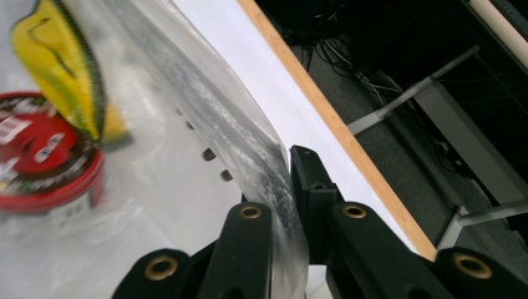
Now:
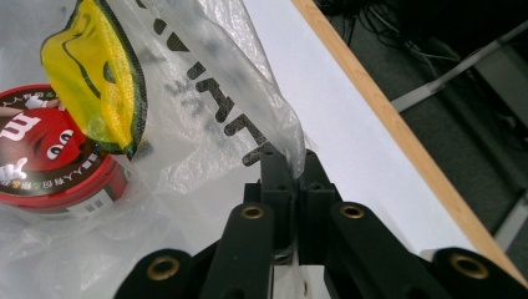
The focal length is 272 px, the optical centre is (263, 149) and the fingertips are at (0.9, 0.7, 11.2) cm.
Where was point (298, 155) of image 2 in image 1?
[284, 156]
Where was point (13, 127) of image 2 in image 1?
[2, 130]
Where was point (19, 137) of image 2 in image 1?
[8, 139]
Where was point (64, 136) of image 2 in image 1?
[53, 141]
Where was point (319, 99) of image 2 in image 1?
[284, 117]
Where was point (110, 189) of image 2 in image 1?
[91, 194]
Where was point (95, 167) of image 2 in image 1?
[82, 171]
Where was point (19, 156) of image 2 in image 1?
[7, 157]
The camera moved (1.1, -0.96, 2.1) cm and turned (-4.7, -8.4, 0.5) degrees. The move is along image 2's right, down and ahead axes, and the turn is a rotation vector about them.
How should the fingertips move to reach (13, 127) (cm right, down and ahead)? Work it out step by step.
Same point in image 1: (2, 130)
Lens distortion: small
Corrected for the turn = (2, 130) rotated by (4.7, 8.4, -0.5) degrees = (68, 113)
Shift in x = 68 - 13 = 55 px
Pixels from centre = 68 - 263 = -195 px
Depth = (focal length * move right - pixels from centre * move ahead) / shift = (272 * 1.1 - (-195) * 2.1) / 55 = (299.2 - (-409.5)) / 55 = 708.7 / 55 = 12.9 cm
Right of the camera = (x - centre x) * depth / focal length = (13 - 263) * 12.9 / 272 = -11.9 cm
Down from the camera = (y - centre y) * depth / focal length = (127 - 149) * 12.9 / 272 = -1.0 cm
From the fingertips = (right, down, depth) - fingertips = (-11.9, -1.0, 12.9) - (0.9, 0.7, 11.2) = (-12.8, -1.7, 1.7) cm
Between the fingers? no
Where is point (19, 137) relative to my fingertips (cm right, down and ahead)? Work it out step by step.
Same point in image 1: (8, 139)
Lens distortion: small
Corrected for the turn = (8, 139) rotated by (4.7, 8.4, -0.5) degrees = (73, 121)
Shift in x = 73 - 19 = 54 px
Pixels from centre = 73 - 263 = -190 px
Depth = (focal length * move right - pixels from centre * move ahead) / shift = (272 * 1.1 - (-190) * 2.1) / 54 = (299.2 - (-399)) / 54 = 698.2 / 54 = 12.9 cm
Right of the camera = (x - centre x) * depth / focal length = (19 - 263) * 12.9 / 272 = -11.6 cm
Down from the camera = (y - centre y) * depth / focal length = (137 - 149) * 12.9 / 272 = -0.6 cm
From the fingertips = (right, down, depth) - fingertips = (-11.6, -0.6, 12.9) - (0.9, 0.7, 11.2) = (-12.5, -1.3, 1.7) cm
Between the fingers? no
